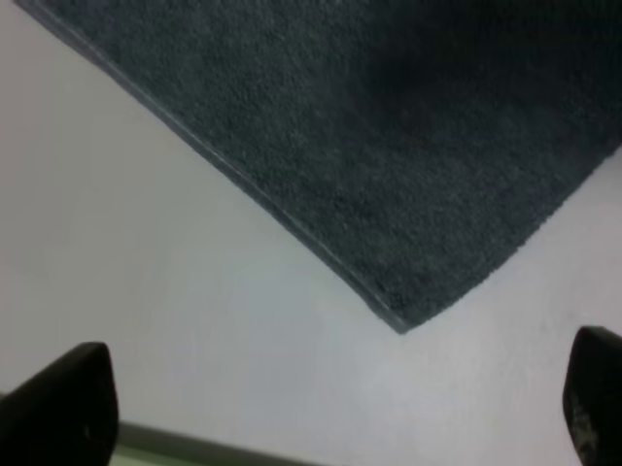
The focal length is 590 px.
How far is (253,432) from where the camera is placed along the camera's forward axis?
0.261m

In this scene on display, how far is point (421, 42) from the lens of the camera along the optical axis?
21.1 centimetres

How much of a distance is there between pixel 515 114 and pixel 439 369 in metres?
0.098

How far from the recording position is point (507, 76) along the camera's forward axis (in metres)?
0.204

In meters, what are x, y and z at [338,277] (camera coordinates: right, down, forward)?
(0.011, 0.018, 0.233)

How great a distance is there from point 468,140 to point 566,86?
3.5cm

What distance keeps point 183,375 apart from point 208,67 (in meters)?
0.134

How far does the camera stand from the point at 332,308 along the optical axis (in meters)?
0.235

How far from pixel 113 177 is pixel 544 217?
0.173m

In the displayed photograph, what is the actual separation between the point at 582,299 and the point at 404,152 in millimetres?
80

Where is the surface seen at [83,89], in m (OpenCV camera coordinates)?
(-0.096, -0.060, 0.253)

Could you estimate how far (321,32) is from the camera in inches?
8.76

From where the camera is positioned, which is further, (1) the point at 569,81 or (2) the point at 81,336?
(2) the point at 81,336

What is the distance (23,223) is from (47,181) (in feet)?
0.086

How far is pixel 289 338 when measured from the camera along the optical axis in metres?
0.244

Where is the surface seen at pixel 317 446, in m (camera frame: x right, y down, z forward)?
(0.003, 0.091, 0.250)

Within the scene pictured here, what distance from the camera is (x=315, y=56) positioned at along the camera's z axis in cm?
22.5

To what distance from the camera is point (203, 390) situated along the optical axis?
0.866 feet

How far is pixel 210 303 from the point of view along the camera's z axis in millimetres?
252

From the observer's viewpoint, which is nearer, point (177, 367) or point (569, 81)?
point (569, 81)
